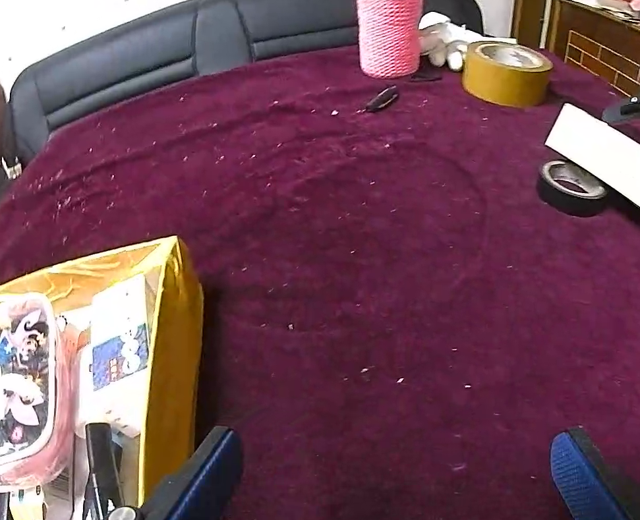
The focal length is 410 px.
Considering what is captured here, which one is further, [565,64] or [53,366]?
[565,64]

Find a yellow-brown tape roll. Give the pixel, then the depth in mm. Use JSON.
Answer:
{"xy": [506, 72], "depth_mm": 393}

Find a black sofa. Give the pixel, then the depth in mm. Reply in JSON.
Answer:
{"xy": [169, 51], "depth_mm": 1236}

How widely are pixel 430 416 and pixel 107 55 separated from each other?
1.566 m

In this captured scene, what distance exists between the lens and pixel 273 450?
17.1cm

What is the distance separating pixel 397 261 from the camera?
248 mm

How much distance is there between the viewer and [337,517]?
0.474 feet

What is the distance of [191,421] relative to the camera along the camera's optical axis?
0.178 m

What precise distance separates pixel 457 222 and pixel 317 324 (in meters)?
0.125

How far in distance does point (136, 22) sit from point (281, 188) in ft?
4.600

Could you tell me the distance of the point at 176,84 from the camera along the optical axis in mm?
614

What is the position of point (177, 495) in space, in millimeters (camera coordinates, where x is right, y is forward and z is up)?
(-36, 79, -52)

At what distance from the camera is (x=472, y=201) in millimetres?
285

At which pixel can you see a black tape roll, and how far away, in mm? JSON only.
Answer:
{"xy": [571, 190], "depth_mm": 263}

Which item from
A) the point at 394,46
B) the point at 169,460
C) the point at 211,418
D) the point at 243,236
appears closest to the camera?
the point at 169,460

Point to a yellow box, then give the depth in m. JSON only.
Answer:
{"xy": [173, 335], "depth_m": 0.190}

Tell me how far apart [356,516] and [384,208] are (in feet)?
0.678

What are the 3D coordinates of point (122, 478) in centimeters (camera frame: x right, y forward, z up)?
(-10.1, 15.7, -9.8)

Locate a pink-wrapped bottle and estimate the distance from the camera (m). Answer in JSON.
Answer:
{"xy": [391, 29], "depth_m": 0.447}

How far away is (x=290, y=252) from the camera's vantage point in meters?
0.267

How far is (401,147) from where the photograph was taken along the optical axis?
0.353 metres

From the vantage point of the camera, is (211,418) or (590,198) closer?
(211,418)
